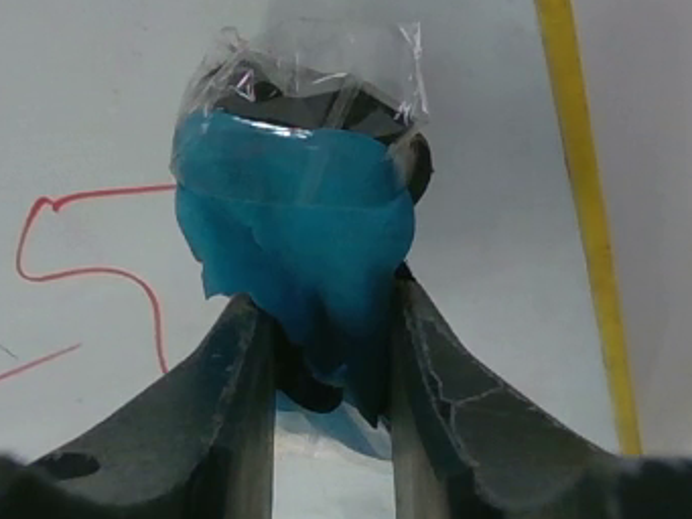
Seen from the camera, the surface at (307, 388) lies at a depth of 14.0cm.
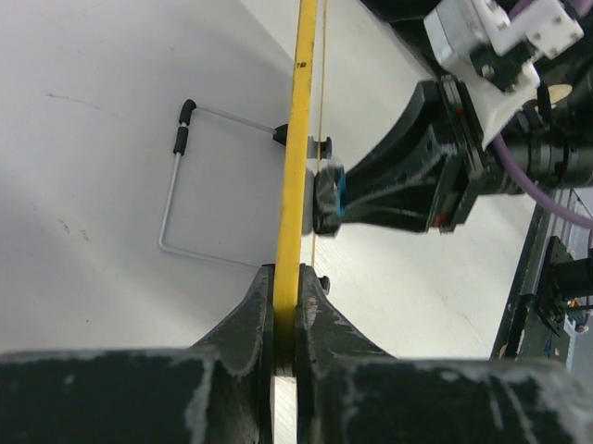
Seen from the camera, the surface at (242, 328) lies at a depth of 8.9cm.
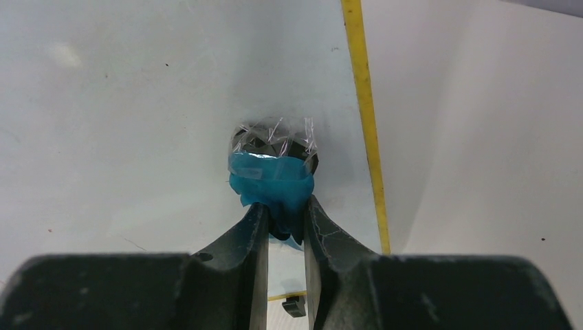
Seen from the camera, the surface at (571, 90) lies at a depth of 26.2cm.
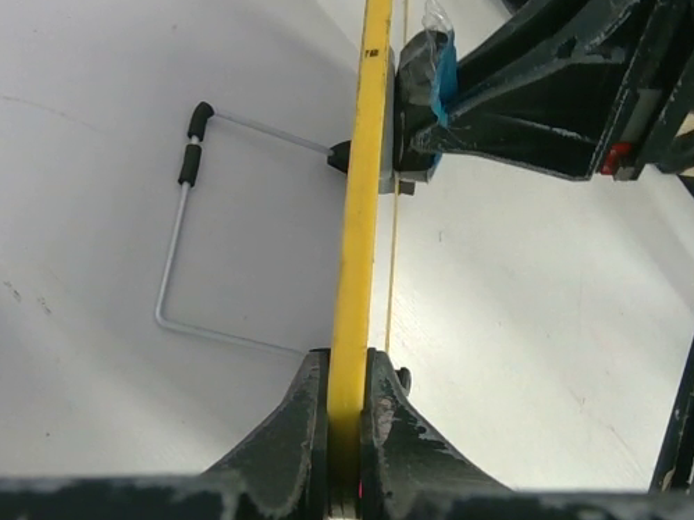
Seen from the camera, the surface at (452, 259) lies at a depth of 48.7cm.
